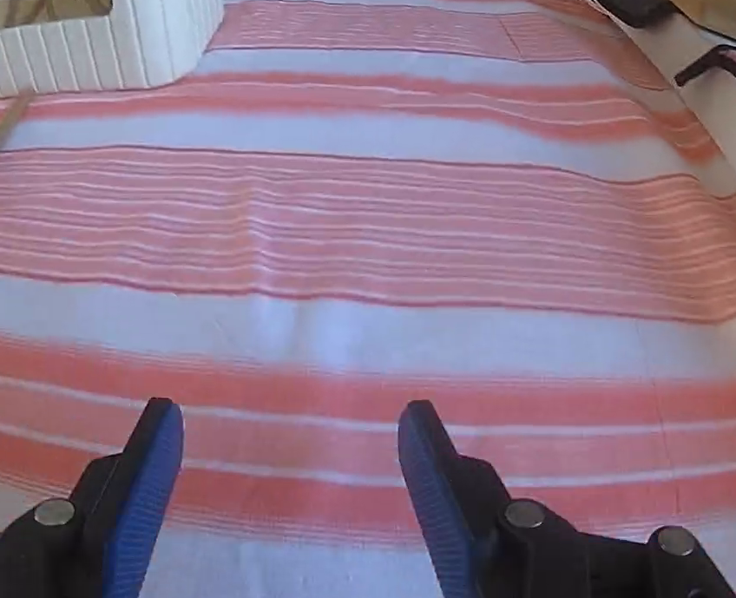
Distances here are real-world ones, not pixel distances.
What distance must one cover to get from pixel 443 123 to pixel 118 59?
178 mm

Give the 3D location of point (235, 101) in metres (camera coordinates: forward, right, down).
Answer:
(0.253, -0.066, -0.101)

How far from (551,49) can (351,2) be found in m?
0.15

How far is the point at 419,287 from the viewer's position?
188 millimetres

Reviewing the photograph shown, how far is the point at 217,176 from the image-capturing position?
0.712 feet

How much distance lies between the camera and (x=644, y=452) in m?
0.15

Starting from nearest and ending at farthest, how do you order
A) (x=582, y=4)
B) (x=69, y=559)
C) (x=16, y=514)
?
(x=69, y=559) < (x=16, y=514) < (x=582, y=4)

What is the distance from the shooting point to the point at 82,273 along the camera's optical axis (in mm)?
178

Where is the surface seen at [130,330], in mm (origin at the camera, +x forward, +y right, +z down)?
(165, -79, 11)

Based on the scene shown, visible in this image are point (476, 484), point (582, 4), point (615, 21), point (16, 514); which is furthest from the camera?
point (582, 4)

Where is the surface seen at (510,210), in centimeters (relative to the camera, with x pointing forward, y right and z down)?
(21.7, 6.1, -3.6)

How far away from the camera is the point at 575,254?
0.669ft

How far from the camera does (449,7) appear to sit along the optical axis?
0.35 m

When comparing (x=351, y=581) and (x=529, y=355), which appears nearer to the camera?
(x=351, y=581)

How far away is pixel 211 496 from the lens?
13.5 cm

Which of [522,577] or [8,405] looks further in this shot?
[8,405]

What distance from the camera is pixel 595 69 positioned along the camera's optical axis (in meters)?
0.29

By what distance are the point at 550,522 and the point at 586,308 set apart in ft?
0.41

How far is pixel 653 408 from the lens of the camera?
0.533 ft

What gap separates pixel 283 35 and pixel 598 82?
199mm

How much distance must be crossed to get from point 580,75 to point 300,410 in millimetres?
263

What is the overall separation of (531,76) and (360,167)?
0.14 m

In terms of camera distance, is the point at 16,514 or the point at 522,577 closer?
the point at 522,577
